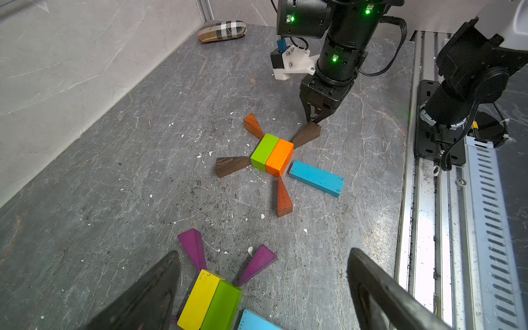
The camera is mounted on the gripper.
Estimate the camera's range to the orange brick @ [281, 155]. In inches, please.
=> The orange brick @ [281, 155] sits 13in from the camera.
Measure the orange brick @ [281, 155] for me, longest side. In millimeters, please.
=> The overall length of the orange brick @ [281, 155] works out to 65mm.
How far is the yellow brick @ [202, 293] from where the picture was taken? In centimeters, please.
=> The distance between the lens and the yellow brick @ [202, 293] is 24cm.
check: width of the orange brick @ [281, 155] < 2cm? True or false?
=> false
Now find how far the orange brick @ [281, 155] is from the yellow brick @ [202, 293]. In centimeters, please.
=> The direct distance between the yellow brick @ [202, 293] and the orange brick @ [281, 155] works out to 22cm.
